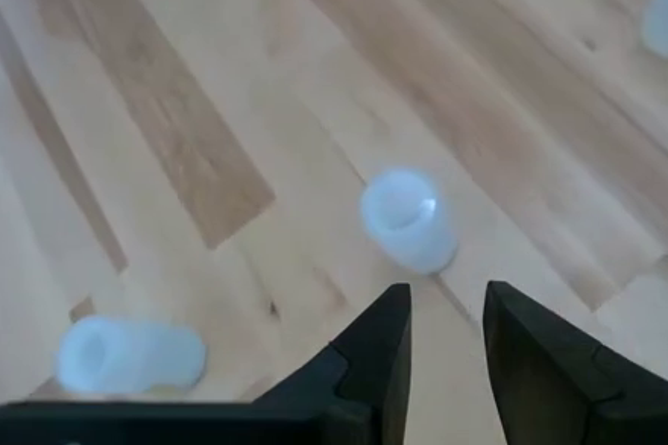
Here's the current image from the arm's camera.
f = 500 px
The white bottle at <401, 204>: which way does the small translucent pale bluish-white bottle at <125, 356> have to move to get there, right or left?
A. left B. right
B. right
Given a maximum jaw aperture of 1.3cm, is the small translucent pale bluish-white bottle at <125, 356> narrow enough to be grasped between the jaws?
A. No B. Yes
A. No
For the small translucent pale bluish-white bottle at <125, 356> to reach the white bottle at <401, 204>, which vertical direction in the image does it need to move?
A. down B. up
B. up
